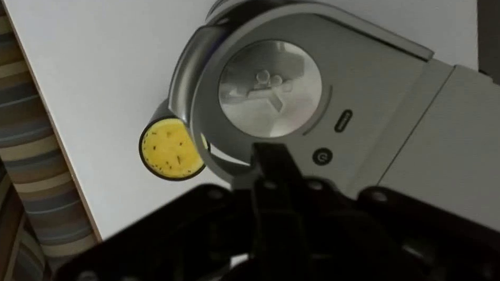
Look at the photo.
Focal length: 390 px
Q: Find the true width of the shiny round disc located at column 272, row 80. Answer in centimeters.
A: Approx. 6.0 centimeters.
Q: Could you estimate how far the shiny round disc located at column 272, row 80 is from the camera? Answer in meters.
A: Approx. 0.225 meters.
